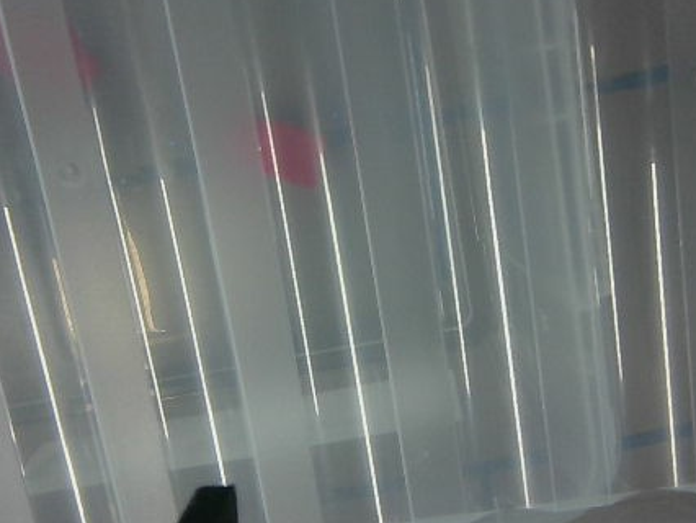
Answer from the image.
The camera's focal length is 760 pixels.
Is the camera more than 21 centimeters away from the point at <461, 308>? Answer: yes
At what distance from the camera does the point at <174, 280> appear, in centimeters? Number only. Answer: 32.1
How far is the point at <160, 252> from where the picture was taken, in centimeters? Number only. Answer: 31.8
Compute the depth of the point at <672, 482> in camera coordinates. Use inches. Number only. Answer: 12.7
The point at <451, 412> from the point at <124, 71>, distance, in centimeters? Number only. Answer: 19.3
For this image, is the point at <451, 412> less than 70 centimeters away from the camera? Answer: yes
